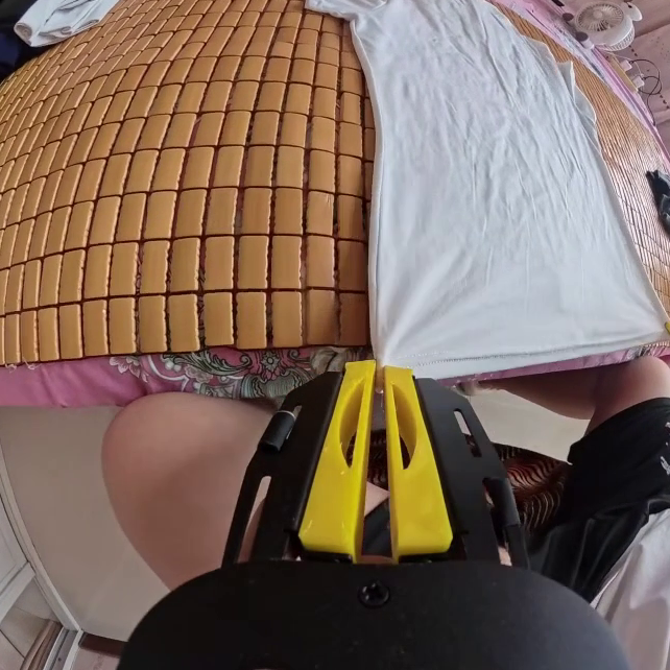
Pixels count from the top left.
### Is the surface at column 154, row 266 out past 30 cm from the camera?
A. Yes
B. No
B

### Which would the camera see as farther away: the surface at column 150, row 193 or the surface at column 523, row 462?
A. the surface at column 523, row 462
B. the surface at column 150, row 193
A

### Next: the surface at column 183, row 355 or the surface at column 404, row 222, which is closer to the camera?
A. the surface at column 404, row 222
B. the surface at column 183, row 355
B

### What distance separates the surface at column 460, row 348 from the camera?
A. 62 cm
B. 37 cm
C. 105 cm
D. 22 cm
D

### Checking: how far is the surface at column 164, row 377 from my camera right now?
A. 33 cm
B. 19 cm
B

